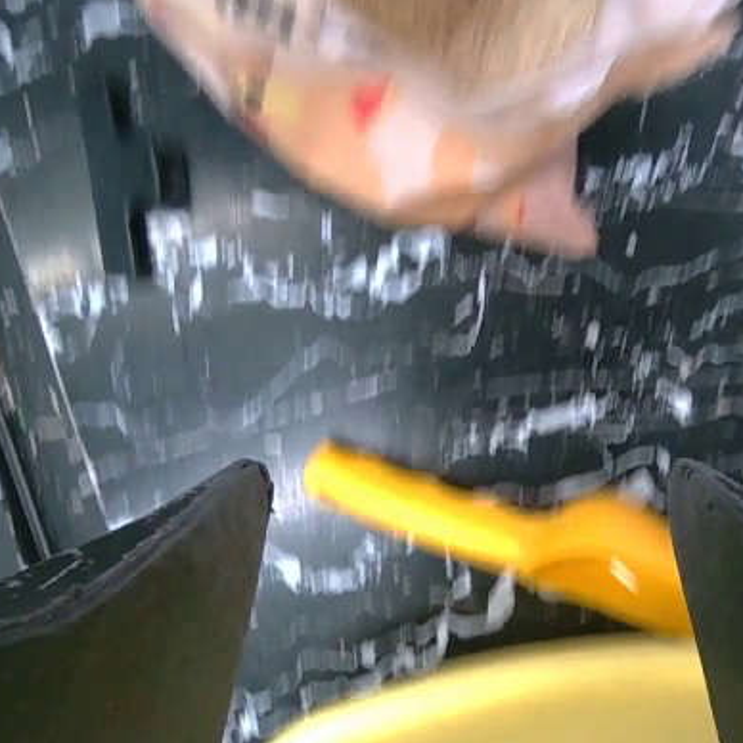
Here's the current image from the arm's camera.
Question: How far forward is the bag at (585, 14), measured from the fingertips along where the gripper points?
(1) 91 mm
(2) 189 mm
(3) 63 mm
(4) 131 mm
Answer: 1

Question: Left or right: which way must the jaws travel to line up with the bag?
(1) right
(2) left
Answer: 1

Question: Would you say the small yellow-orange scoop is less than 300 mm from the gripper's fingertips?
(1) Yes
(2) No
Answer: 1

